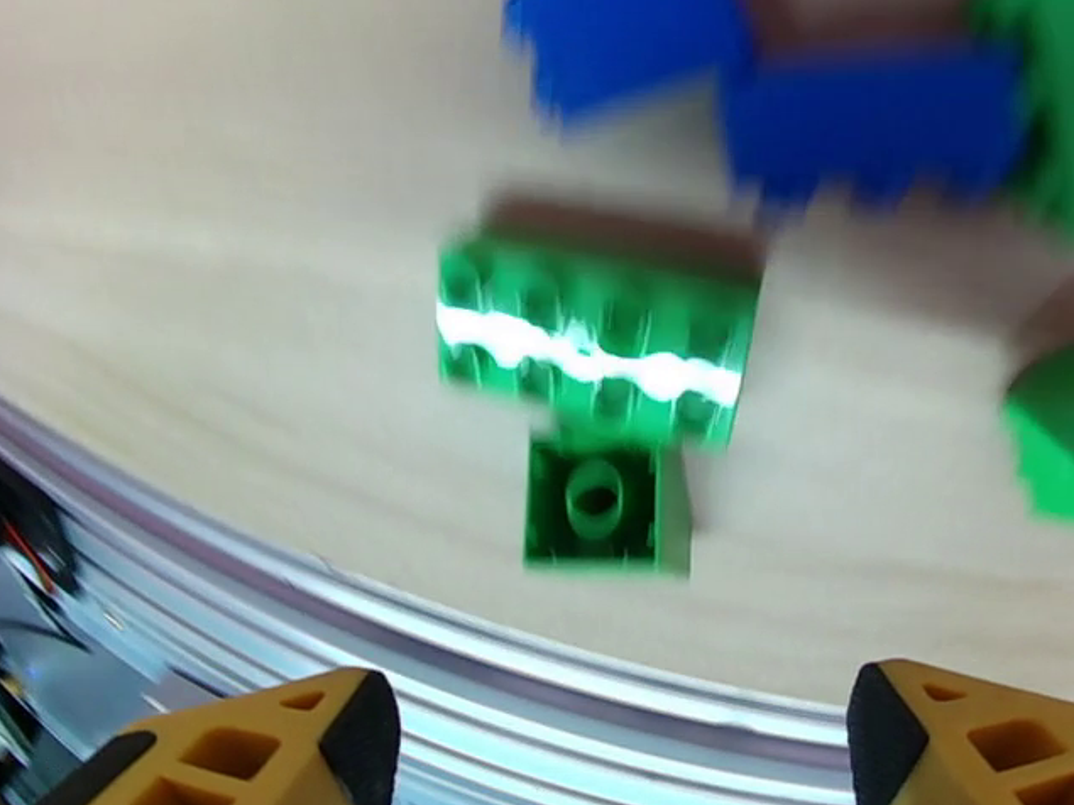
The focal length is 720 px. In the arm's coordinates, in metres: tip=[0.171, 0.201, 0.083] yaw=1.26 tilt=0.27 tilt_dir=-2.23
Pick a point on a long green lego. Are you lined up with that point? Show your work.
Long green lego: pixel (1057, 2)
Where the gripper would land: (709, 445)
Gap right in the image: about 0.057 m
Gap up in the image: about 0.098 m
Image right, in the arm's axes = (cos(yaw), sin(yaw)) = (cos(1.26), sin(1.26)) = (0.306, 0.952)
Image up, in the arm's axes = (-sin(yaw), cos(yaw)) = (-0.952, 0.306)
Move = gap right * image right + gap up * image up = 0.057 * (0.306, 0.952) + 0.098 * (-0.952, 0.306) = (-0.076, 0.084) m
Target = tip + move = (0.171, 0.201) + (-0.076, 0.084) = (0.095, 0.285) m
Distance to move = sqrt((-0.076)^2 + 0.084^2) = 0.113 m
Lined up (within 0.02 m)? 0.113 >= 0.02, so no
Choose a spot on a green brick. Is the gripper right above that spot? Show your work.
Green brick: pixel (635, 349)
Where the gripper would land: (709, 445)
Gap right in the image: about -0.013 m
Gap up in the image: about 0.031 m
Image right, in the arm's axes = (cos(yaw), sin(yaw)) = (cos(1.26), sin(1.26)) = (0.306, 0.952)
Image up, in the arm's axes = (-sin(yaw), cos(yaw)) = (-0.952, 0.306)
Move = gap right * image right + gap up * image up = -0.013 * (0.306, 0.952) + 0.031 * (-0.952, 0.306) = (-0.033, -0.003) m
Target = tip + move = (0.171, 0.201) + (-0.033, -0.003) = (0.138, 0.198) m
Distance to move = sqrt((-0.033)^2 + (-0.003)^2) = 0.033 m
Lined up (within 0.02 m)? 0.033 >= 0.02, so no
